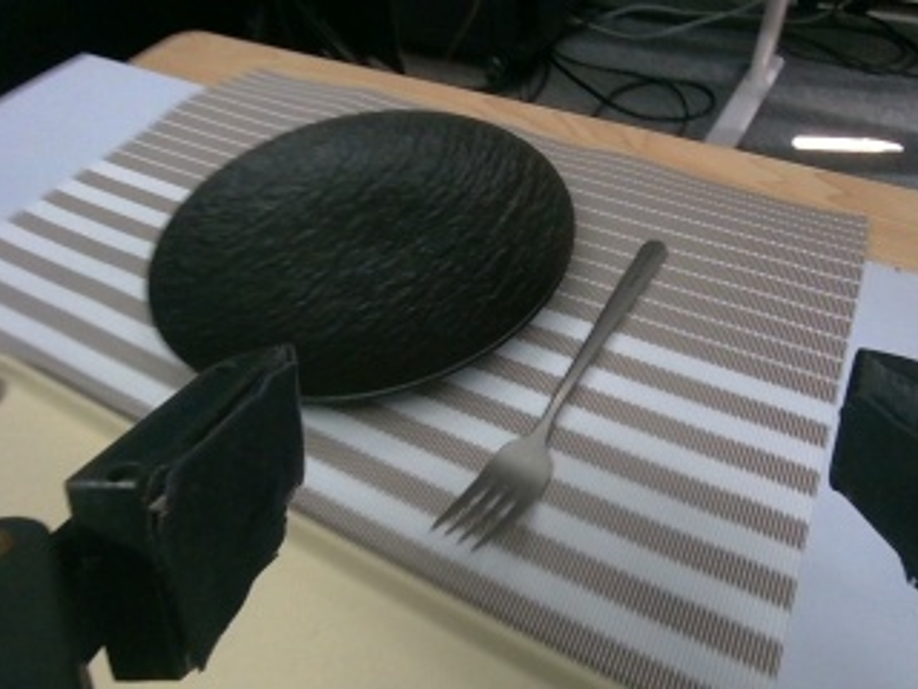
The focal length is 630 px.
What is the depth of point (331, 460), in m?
0.253
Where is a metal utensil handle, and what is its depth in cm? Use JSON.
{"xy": [649, 254], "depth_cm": 31.3}
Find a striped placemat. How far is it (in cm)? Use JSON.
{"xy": [641, 572], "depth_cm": 21.8}
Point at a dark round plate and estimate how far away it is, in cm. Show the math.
Location: (368, 245)
Opposite edges: (155, 323), (563, 187)
Apparent size = √((563 - 155)² + (323 - 187)²) = 430 px
Real size ≈ 20.3 cm
Depth = focal length · real size / apparent size = 630 · 20.3 / 430 = 29.7 cm
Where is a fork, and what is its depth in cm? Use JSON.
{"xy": [506, 489], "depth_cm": 24.0}
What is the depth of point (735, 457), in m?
0.244
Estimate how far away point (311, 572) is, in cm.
22.1
